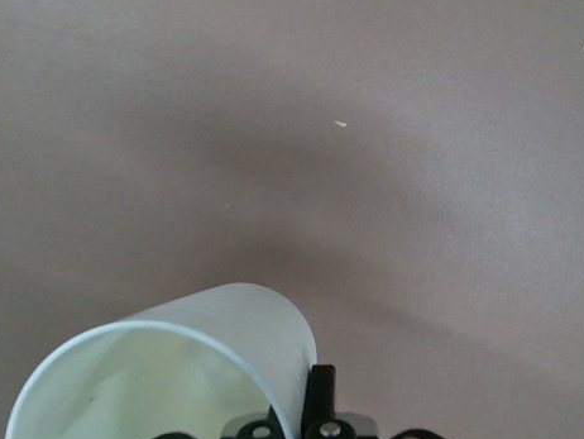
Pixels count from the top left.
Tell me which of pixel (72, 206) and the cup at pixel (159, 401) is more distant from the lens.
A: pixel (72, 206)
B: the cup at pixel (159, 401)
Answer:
A
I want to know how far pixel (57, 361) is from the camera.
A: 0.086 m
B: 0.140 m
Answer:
B
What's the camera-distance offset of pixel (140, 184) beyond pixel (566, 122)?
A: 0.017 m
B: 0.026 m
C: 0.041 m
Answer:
C
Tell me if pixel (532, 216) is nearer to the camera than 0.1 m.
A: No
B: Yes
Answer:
A
